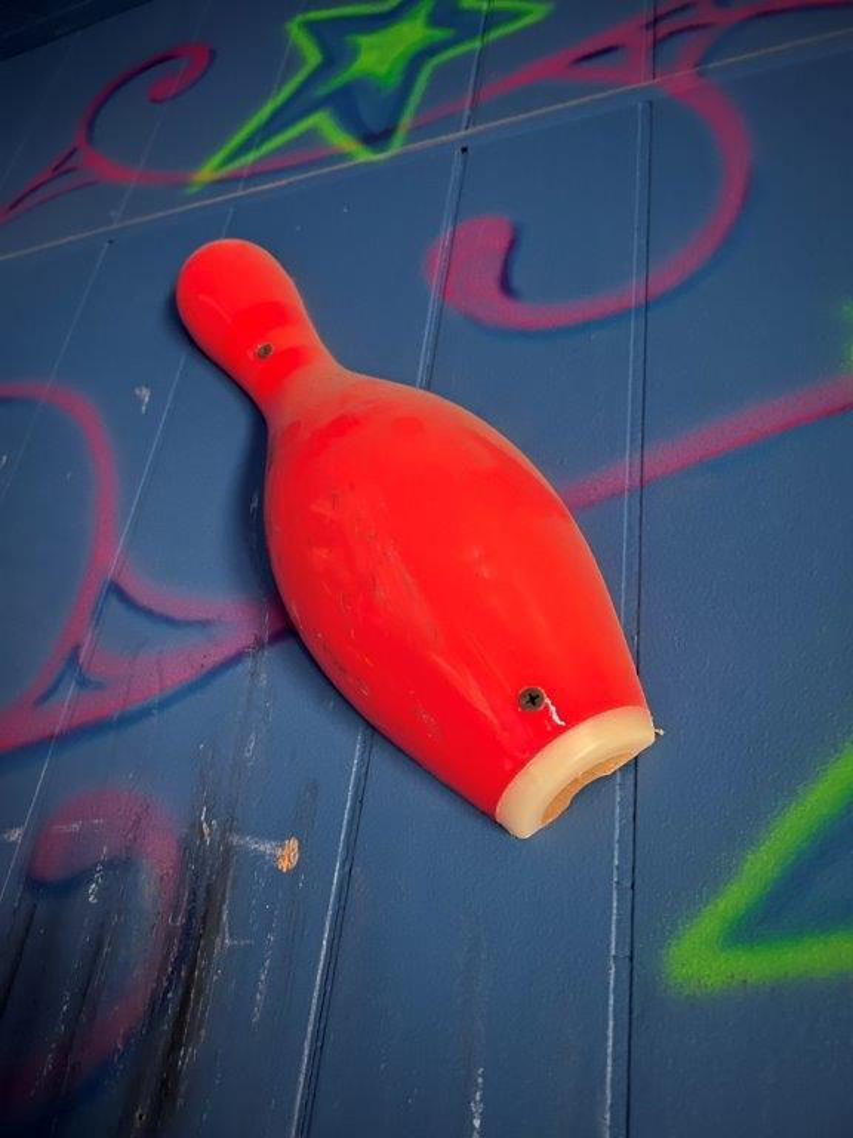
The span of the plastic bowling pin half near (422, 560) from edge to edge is 123 mm.
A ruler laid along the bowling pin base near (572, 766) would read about 74 mm.
